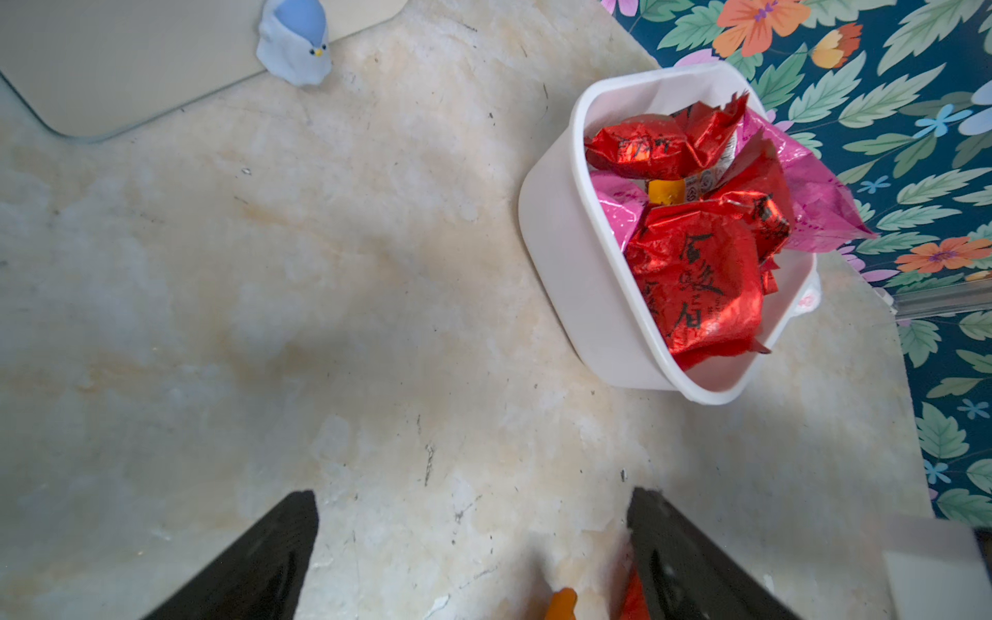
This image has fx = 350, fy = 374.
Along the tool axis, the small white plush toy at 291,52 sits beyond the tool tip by 10.3 cm.
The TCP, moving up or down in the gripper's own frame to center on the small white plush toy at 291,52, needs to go 11.2 cm up.
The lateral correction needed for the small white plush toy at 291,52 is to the left.
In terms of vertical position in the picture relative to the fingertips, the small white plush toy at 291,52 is further up.
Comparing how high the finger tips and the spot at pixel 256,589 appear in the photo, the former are higher.
